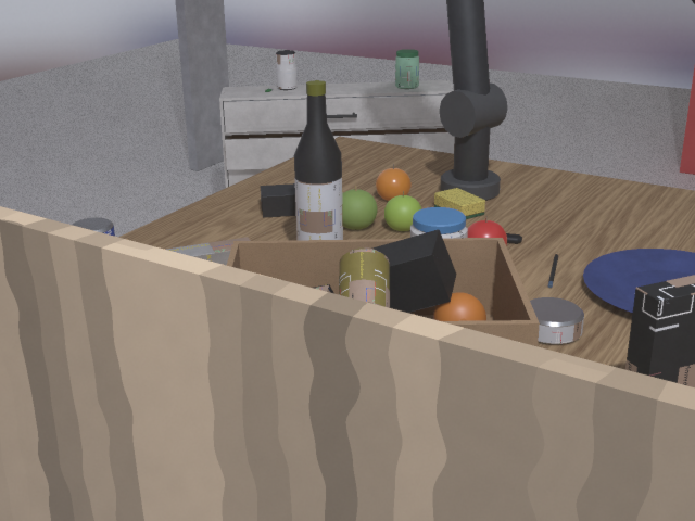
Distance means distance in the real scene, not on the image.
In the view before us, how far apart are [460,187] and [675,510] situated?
1.324m

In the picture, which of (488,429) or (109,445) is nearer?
(488,429)

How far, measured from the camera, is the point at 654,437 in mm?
436

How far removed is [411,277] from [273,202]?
23.21 inches

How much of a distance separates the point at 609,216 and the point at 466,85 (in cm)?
36.0

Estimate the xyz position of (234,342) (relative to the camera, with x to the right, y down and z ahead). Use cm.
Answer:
(-7.3, 5.2, 57.0)

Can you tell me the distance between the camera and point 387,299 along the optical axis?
1060mm

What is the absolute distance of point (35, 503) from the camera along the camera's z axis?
78.0cm

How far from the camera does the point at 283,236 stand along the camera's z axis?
1604 mm

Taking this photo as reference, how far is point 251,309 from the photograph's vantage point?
55.1 cm

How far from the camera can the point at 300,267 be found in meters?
1.277

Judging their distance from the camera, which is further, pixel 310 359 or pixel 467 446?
pixel 310 359

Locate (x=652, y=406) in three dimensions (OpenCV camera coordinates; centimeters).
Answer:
(14.4, 6.9, 43.1)

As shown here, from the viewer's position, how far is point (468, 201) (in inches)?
65.64

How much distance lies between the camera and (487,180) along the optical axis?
1760mm

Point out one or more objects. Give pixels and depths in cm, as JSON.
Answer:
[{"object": "can", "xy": [558, 320], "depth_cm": 121.9}, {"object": "plate", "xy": [670, 264], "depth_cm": 144.9}, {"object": "sponge", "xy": [460, 202], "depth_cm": 166.3}, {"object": "box", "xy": [673, 330], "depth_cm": 100.2}]

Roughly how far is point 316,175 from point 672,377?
2.017 ft

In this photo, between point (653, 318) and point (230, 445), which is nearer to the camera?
point (230, 445)
